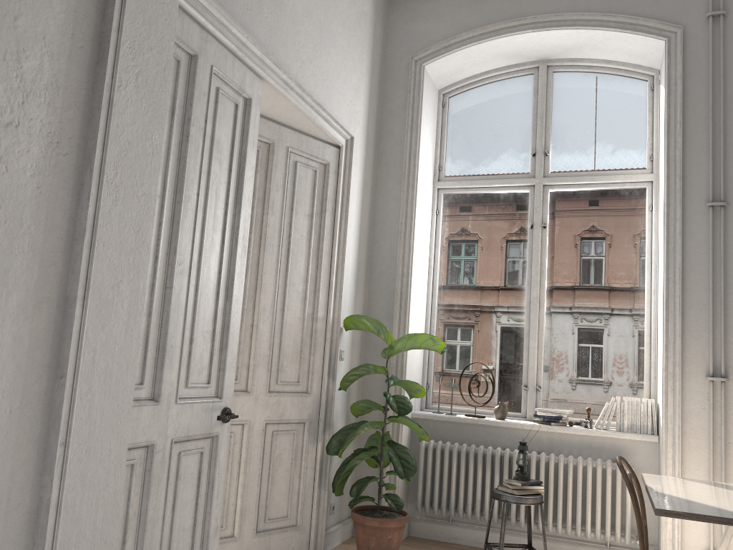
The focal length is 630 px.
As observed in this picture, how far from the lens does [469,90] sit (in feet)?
18.2

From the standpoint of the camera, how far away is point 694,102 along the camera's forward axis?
4421 millimetres

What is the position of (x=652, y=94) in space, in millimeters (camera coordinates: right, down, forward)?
(2254, -1468, 5003)

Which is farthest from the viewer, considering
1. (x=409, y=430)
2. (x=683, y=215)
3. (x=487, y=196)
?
(x=487, y=196)

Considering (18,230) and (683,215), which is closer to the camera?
(18,230)

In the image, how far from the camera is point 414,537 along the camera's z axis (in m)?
4.89

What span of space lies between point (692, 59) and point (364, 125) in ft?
7.83

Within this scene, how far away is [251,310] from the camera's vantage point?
395 centimetres

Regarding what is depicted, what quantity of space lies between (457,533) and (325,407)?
1.50 m

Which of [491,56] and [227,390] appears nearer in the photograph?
[227,390]

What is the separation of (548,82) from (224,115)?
3.17 m

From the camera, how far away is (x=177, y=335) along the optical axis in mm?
2874

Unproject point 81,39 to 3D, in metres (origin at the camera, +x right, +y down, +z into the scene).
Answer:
(-1.03, -0.87, 2.30)

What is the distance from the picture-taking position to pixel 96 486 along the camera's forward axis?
7.89 ft

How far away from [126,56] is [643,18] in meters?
3.75

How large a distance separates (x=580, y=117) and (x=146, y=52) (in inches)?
147

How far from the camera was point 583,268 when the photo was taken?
16.4 ft

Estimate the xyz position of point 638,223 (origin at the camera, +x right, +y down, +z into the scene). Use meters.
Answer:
(2.11, -0.44, 4.92)

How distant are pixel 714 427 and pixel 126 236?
147 inches

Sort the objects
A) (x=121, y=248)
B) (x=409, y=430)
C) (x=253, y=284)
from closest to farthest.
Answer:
1. (x=121, y=248)
2. (x=253, y=284)
3. (x=409, y=430)

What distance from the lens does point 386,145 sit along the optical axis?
5.20m

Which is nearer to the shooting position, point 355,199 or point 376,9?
point 355,199

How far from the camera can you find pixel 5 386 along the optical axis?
2029 mm
